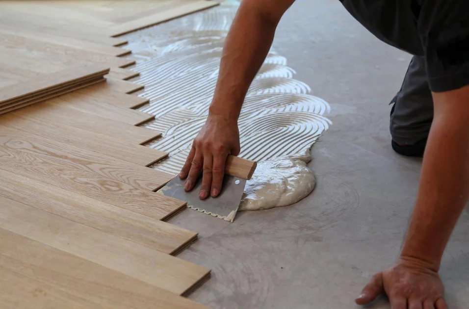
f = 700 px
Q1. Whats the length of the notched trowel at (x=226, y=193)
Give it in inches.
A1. about 7.5 inches

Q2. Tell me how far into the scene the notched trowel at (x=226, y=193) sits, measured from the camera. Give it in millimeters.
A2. about 1541 millimeters

